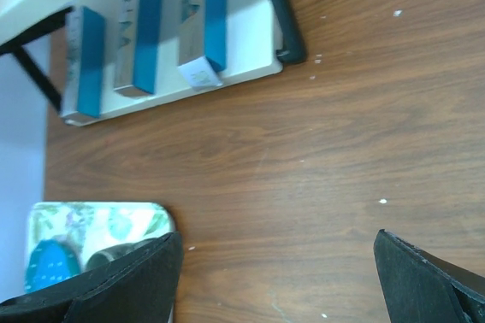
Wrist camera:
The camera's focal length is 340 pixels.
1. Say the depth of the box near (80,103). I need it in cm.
54.0 cm
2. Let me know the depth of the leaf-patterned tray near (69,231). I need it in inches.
25.3 in
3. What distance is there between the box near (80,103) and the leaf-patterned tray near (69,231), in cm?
25.5 cm
